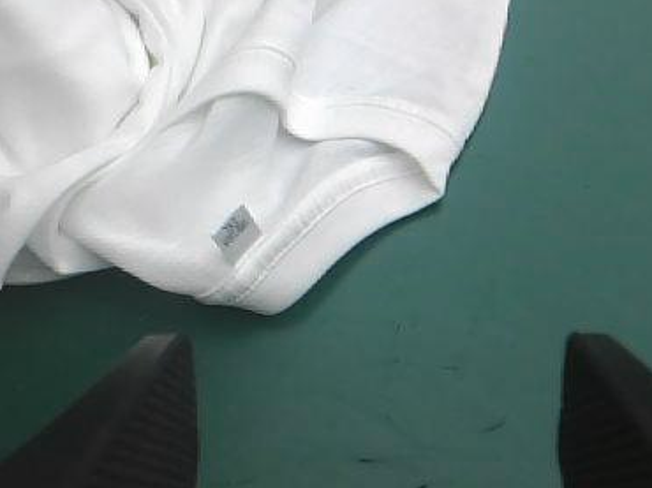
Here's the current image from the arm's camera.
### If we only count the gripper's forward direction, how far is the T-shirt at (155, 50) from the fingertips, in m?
Roughly 0.254 m.

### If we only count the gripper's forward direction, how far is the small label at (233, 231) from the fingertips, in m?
Roughly 0.187 m.

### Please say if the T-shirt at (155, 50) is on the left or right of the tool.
Left.

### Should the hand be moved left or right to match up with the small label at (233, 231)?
Left.

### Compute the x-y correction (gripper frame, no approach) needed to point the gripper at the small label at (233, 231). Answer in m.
Left 0.050 m; down 0.062 m.

